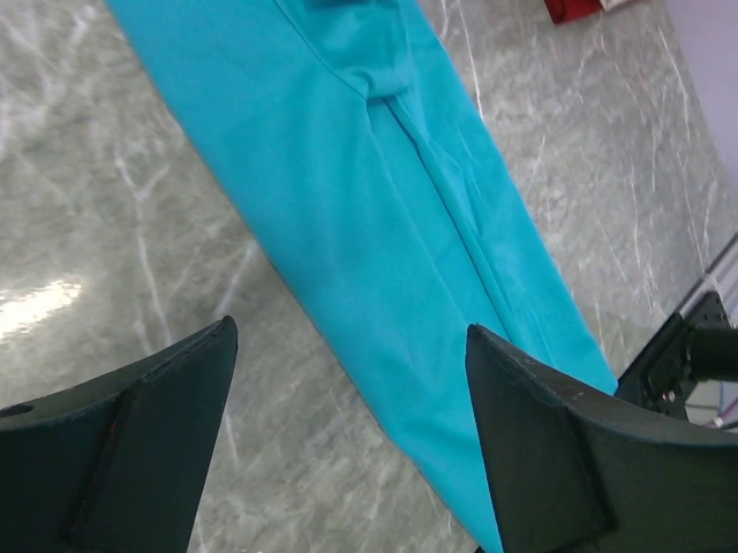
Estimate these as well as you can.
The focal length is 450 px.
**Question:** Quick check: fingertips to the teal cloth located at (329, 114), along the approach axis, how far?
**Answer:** 204 millimetres

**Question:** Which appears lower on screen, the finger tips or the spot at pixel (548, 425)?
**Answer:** the spot at pixel (548, 425)

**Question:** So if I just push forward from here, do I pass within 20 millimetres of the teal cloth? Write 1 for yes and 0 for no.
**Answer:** 0

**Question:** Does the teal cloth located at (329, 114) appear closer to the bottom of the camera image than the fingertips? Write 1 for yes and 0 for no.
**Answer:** 0

